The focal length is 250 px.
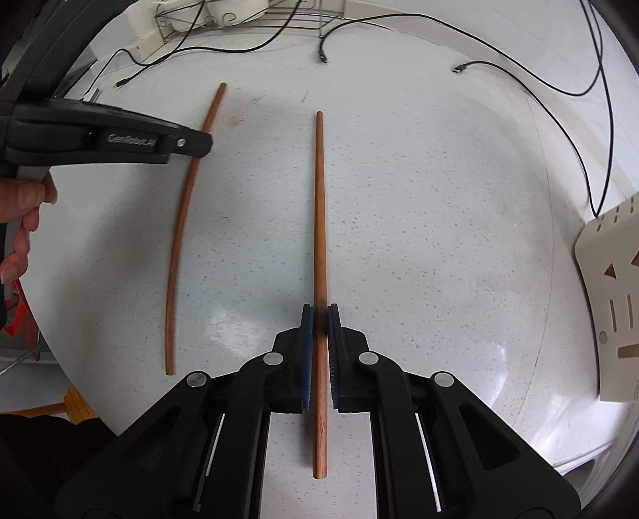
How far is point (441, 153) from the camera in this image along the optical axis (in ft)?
0.54

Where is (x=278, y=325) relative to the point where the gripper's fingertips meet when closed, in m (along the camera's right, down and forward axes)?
(-0.023, 0.004, 0.002)

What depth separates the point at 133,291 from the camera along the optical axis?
0.14 m

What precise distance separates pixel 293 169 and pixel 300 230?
0.04 metres

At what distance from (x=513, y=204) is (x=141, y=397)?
318 millimetres

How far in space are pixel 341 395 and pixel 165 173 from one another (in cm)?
19.4

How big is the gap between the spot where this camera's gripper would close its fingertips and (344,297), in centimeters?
1.9

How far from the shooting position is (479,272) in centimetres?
13.7

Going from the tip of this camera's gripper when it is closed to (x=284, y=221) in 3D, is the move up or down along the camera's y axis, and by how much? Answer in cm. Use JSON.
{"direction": "up", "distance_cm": 5.5}

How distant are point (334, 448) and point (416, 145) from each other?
21.4 centimetres

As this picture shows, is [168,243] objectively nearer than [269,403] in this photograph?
No

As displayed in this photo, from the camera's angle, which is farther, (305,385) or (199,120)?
(199,120)

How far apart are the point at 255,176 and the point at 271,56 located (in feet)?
0.57

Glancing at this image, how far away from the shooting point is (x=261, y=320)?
0.13 meters

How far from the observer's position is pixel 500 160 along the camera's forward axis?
16.3 centimetres

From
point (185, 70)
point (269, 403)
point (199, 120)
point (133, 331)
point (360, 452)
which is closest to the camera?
point (269, 403)

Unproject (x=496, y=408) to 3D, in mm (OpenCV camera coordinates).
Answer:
(124, 108, 109)

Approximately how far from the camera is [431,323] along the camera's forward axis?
12.9 centimetres

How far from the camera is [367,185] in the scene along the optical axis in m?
0.15

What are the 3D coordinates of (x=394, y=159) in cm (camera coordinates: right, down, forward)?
(5.5, -6.7, 16.1)

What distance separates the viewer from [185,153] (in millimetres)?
142

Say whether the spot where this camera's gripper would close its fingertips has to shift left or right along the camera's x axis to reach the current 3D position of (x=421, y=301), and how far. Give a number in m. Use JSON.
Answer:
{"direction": "right", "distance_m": 0.060}

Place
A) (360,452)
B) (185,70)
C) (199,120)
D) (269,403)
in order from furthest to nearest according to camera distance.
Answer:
(185,70)
(199,120)
(360,452)
(269,403)

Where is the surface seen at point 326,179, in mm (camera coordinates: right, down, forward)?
(6, -48, 156)

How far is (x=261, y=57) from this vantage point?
0.21 metres

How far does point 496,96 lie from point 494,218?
0.19m
